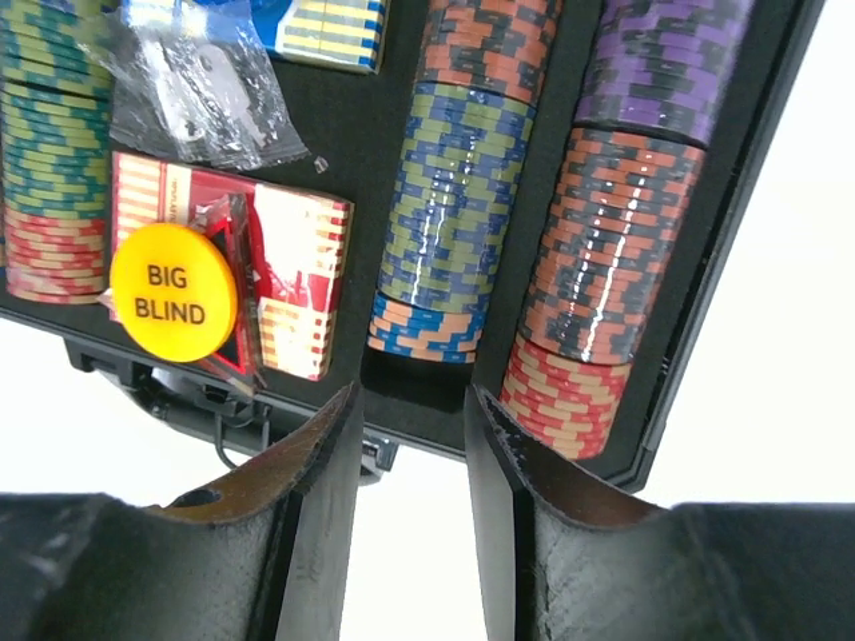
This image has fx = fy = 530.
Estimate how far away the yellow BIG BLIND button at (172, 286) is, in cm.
18.2
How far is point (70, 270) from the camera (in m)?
0.203
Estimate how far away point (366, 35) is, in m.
0.158
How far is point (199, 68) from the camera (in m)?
0.169
